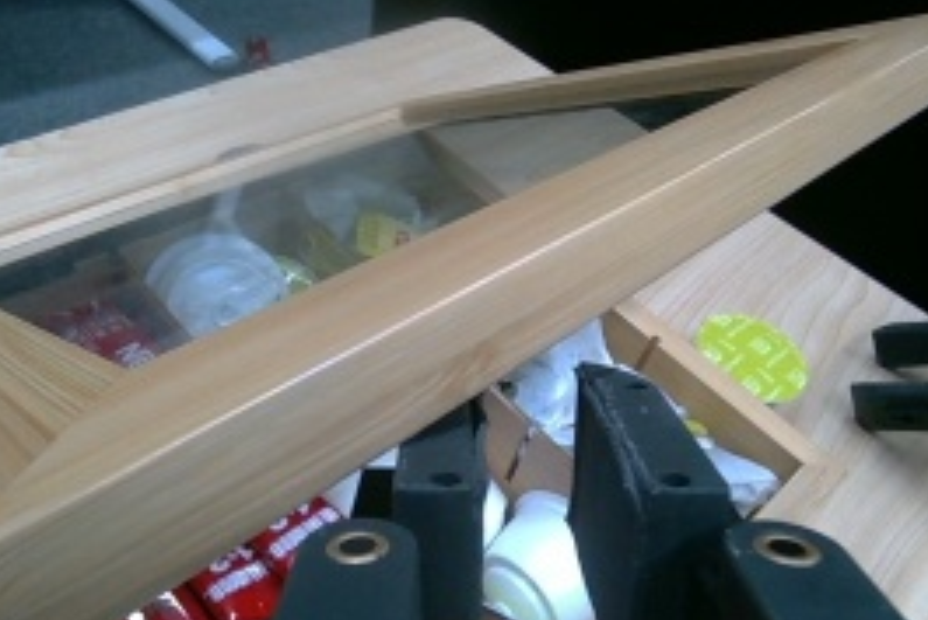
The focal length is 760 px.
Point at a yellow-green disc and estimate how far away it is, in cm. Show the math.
Pixel: (737, 341)
Opposite edges: (712, 317), (801, 390)
Span in the image = √((801 − 712)² + (390 − 317)²) = 115 px
True span ≈ 5.1 cm
Distance from the camera = focal length × true span / span in the image = 760 × 5.1 / 115 = 33.7 cm
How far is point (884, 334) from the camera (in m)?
0.40
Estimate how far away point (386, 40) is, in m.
0.54
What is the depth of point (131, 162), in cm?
40.2
